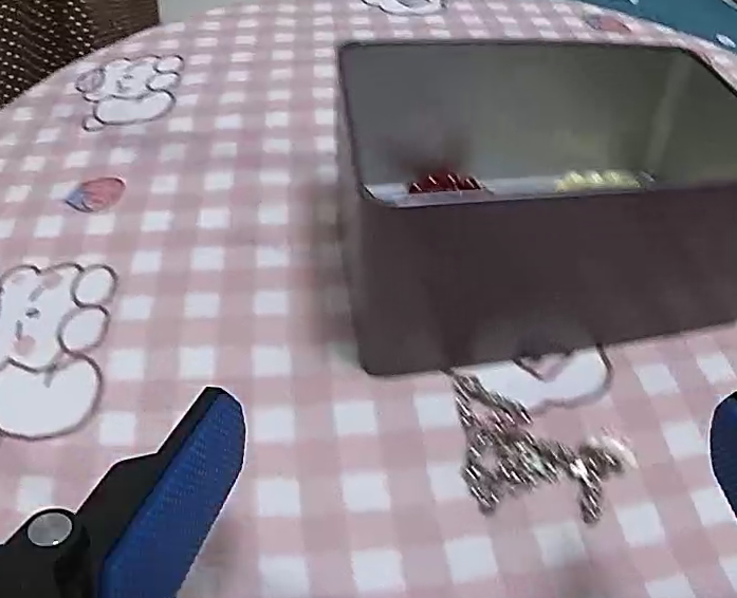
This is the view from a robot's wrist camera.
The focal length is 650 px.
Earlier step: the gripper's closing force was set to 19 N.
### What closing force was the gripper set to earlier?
The gripper's closing force was set to 19 N.

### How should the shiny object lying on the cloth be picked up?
Pinch it gently near the middle of the pile and lift slowly so that it doesn't snag or drag the cloth.

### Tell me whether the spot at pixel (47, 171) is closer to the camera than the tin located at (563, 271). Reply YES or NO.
NO

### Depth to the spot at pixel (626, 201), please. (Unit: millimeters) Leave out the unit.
159

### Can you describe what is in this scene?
A table is covered with a pink and white checked cloth printed with cartoon animals and strawberries. An open rectangular box with a red item and a pale yellow item inside stands on it, and a shiny, silvery chain-like object lies in front. Blue and black gripper fingers show at the lower left and right edges.

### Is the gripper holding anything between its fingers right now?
No, the gripper is open and not holding anything.

